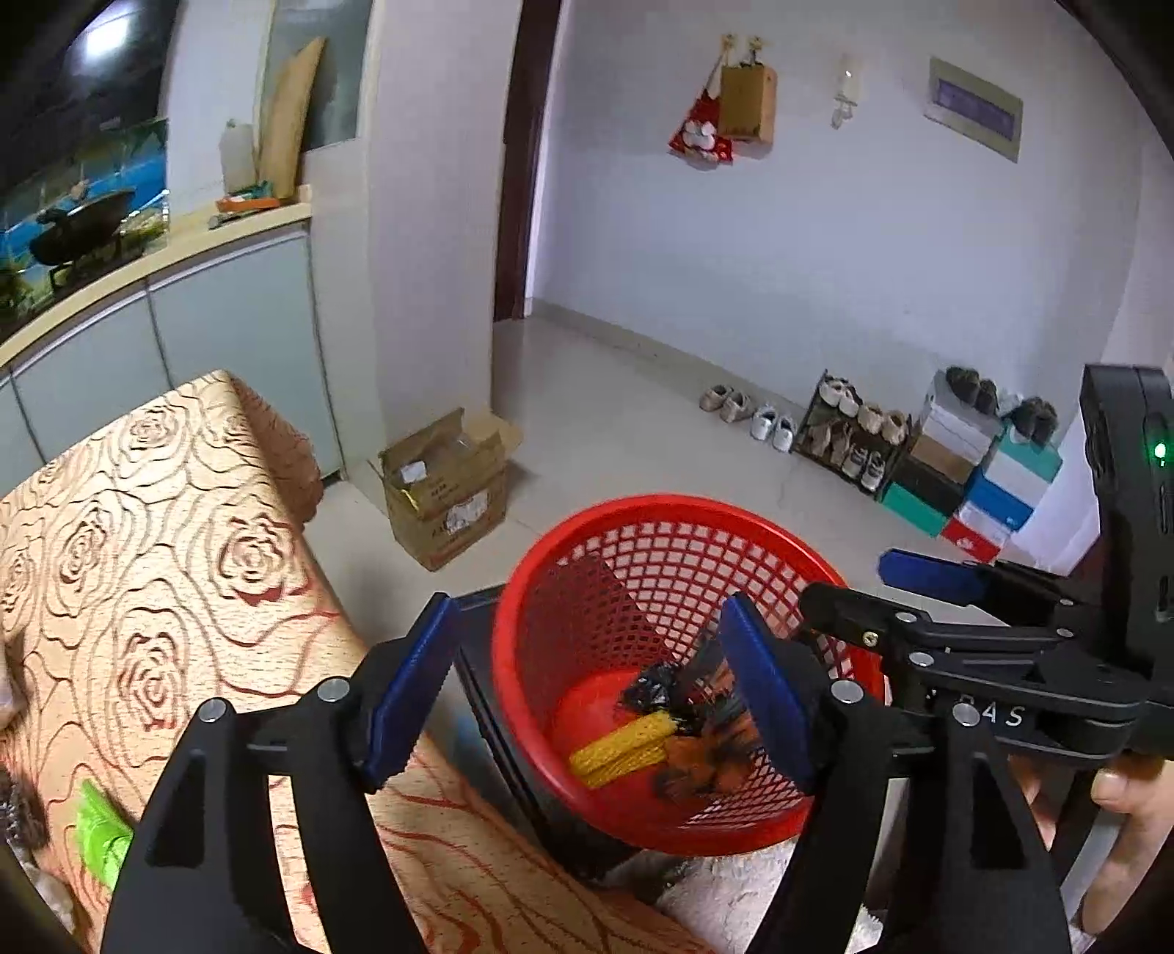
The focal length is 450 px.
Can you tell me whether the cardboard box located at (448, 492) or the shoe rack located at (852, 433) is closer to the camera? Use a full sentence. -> When the cardboard box located at (448, 492) and the shoe rack located at (852, 433) are compared by distance to the camera, the closer is the cardboard box.
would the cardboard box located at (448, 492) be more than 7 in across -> yes
